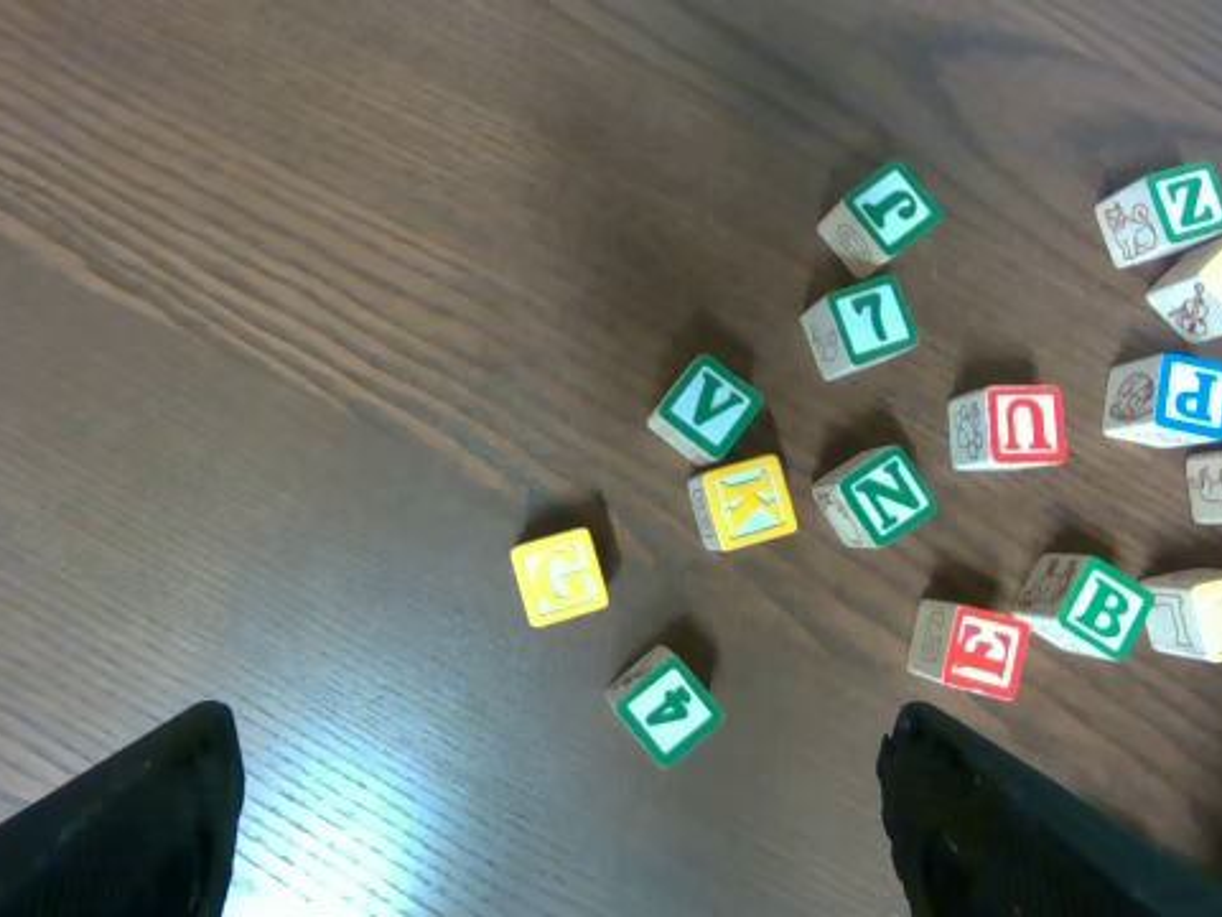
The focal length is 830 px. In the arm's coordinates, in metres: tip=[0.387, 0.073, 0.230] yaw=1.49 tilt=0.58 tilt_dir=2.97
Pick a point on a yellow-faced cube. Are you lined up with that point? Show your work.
Yellow-faced cube: at (558, 576)
Spot straight below the gripper: (515, 614)
Offset right in the image ≈ 0.015 m
Offset up in the image ≈ 0.015 m
Image right, in the arm's axes = (cos(yaw), sin(yaw)) = (cos(1.49), sin(1.49)) = (0.081, 0.997)
Image up, in the arm's axes = (-sin(yaw), cos(yaw)) = (-0.997, 0.081)
Move = offset right * image right + offset up * image up = 0.015 * (0.081, 0.997) + 0.015 * (-0.997, 0.081) = (-0.014, 0.016) m
Goal = tip + move = (0.387, 0.073) + (-0.014, 0.016) = (0.373, 0.089) m
Length of the move = sqrt((-0.014)^2 + 0.016^2) = 0.021 m
Lined up (within 0.02 m)? 0.021 >= 0.02, so no
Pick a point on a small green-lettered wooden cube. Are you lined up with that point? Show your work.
Small green-lettered wooden cube: at (660, 699)
Spot straight below the gripper: (515, 614)
Offset right in the image ≈ 0.053 m
Offset up in the image ≈ -0.029 m
Image right, in the arm's axes = (cos(yaw), sin(yaw)) = (cos(1.49), sin(1.49)) = (0.081, 0.997)
Image up, in the arm's axes = (-sin(yaw), cos(yaw)) = (-0.997, 0.081)
Move = offset right * image right + offset up * image up = 0.053 * (0.081, 0.997) + (-0.029) * (-0.997, 0.081) = (0.033, 0.050) m
Goal = tip + move = (0.387, 0.073) + (0.033, 0.050) = (0.420, 0.123) m
Length of the move = sqrt(0.033^2 + 0.050^2) = 0.060 m
Lined up (within 0.02 m)? 0.060 >= 0.02, so no
